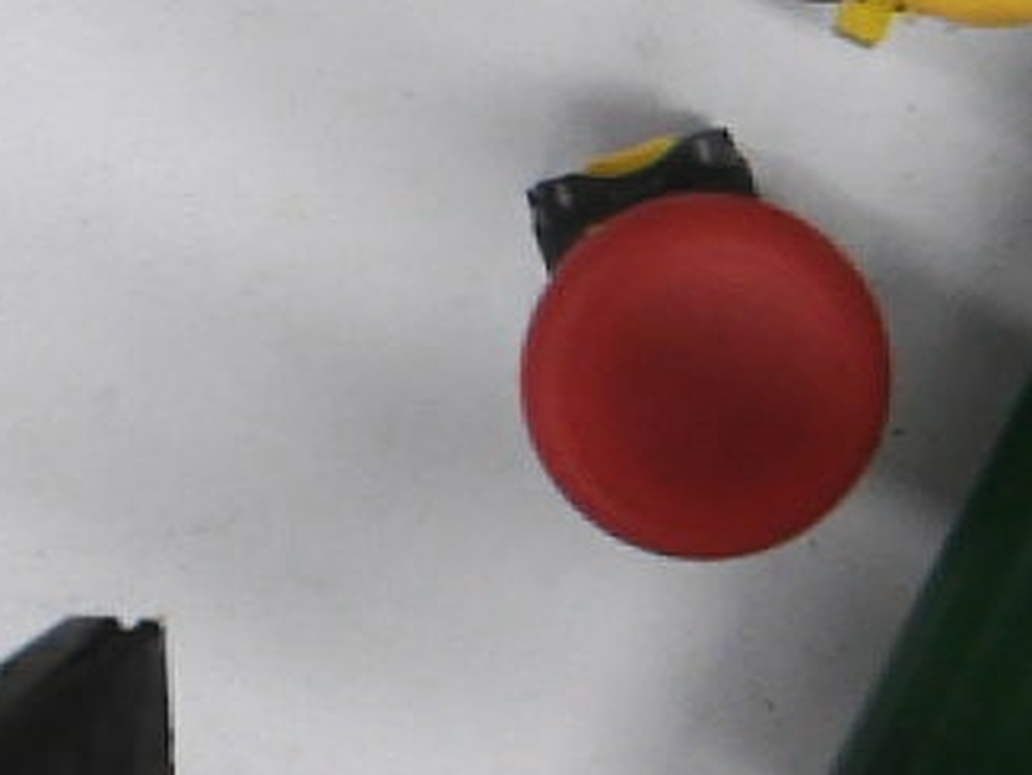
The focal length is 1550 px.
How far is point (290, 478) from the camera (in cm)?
23.8
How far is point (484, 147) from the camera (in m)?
0.229
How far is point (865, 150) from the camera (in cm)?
23.3
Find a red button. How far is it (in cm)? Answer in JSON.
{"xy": [709, 344], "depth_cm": 16.0}
